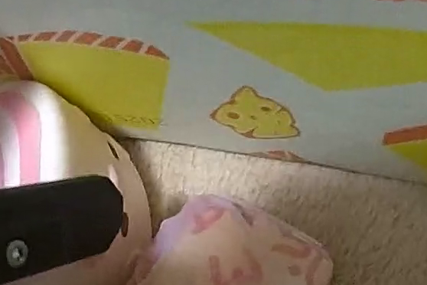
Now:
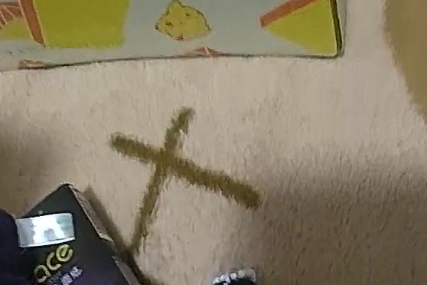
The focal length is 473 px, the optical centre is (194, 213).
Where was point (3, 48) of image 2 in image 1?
out of view
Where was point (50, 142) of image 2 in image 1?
hidden
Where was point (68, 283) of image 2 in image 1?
out of view
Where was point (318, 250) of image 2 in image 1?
out of view
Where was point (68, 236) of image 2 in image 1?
out of view
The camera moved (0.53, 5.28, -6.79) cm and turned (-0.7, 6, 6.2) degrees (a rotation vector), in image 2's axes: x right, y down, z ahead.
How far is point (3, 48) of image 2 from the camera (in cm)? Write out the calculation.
Match in image 1: out of view, so can't triangulate
Depth by eye ≈ 22.9 cm
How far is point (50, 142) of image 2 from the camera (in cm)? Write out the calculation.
Match in image 1: hidden, so can't triangulate
Depth by eye ≈ 22.9 cm
